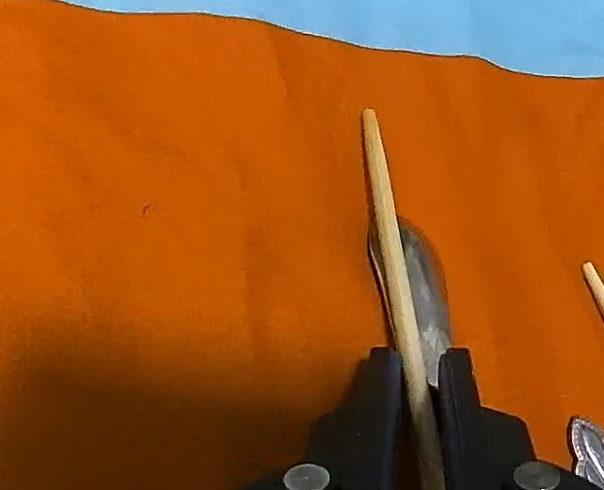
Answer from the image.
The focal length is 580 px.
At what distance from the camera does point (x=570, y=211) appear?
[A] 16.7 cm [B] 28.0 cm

[A]

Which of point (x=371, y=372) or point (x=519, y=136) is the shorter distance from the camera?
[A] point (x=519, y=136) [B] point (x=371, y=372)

[B]

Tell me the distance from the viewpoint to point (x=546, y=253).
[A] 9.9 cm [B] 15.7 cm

[B]

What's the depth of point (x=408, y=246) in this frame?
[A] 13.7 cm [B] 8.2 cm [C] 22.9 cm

[A]

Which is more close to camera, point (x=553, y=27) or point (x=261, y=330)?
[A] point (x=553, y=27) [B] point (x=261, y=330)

[B]

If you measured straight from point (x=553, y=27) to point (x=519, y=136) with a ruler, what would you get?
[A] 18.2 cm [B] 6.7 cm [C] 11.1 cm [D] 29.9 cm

[B]

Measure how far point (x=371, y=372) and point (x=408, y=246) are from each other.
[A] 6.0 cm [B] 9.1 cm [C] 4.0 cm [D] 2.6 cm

[C]

